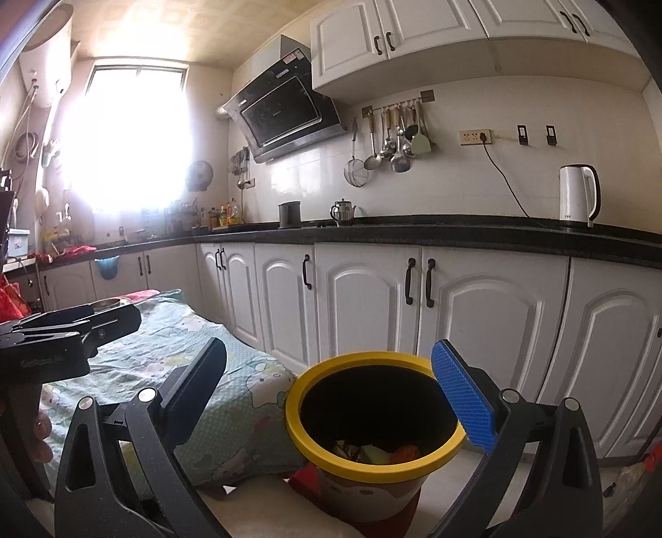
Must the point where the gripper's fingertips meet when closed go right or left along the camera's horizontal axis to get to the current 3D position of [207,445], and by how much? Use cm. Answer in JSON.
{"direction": "left", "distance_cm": 14.1}

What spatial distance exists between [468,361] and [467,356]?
1.5 cm

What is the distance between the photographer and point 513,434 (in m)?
0.046

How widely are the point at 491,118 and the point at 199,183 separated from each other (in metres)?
2.377

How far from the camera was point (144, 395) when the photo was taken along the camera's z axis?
0.206 ft

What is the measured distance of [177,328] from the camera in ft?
1.531

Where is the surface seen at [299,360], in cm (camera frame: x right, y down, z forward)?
(-13.0, 39.2, 107.5)

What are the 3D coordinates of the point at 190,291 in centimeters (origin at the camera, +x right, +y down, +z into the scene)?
(-102.6, 14.4, 168.3)

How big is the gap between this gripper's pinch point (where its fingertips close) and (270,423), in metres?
0.247

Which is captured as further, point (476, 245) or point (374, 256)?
point (374, 256)

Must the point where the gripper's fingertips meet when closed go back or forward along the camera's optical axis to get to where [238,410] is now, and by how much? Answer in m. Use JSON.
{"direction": "forward", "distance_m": 0.134}

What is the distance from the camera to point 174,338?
0.422 metres

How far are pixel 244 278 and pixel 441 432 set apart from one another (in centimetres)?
115.2

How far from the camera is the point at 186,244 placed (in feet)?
5.407

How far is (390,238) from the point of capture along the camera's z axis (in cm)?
67.3

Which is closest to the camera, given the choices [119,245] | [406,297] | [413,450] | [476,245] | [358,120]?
[413,450]

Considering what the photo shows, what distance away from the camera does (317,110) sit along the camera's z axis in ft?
4.182

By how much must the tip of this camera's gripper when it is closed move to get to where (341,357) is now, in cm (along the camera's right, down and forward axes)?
(2.2, 12.1, 31.6)

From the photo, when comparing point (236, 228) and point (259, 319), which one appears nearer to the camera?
point (259, 319)

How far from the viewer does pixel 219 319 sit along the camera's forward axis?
162.7 centimetres

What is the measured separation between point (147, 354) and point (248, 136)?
1.911 m

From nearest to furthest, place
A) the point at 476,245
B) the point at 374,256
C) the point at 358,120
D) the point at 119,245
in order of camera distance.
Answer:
the point at 476,245 < the point at 374,256 < the point at 358,120 < the point at 119,245

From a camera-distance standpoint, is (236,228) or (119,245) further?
(119,245)

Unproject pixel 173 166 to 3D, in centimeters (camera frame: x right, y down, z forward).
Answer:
(-147.0, -98.7, 192.0)

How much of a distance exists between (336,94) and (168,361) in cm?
141.0

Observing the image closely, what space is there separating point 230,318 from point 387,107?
1544mm

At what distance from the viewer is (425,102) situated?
101.1cm
